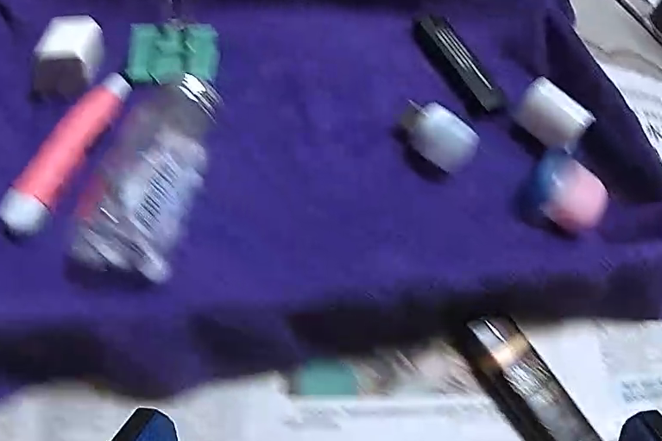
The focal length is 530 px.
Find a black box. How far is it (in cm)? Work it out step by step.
Position in the image: (534, 405)
Edges: (508, 422), (560, 383)
Size in the image = √((560 − 508)² + (422 − 383)²) = 65 px
Physical size ≈ 2.4 cm
Distance = focal length × physical size ÷ size in the image = 530 × 2.4 ÷ 65 = 19.6 cm
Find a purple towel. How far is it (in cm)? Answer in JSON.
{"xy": [268, 286], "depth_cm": 15.3}
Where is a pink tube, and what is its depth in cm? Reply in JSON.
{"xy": [65, 153], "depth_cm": 18.1}
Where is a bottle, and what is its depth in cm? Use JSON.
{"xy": [144, 180], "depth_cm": 15.8}
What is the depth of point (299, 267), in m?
0.194
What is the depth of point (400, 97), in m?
0.257
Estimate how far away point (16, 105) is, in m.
0.189
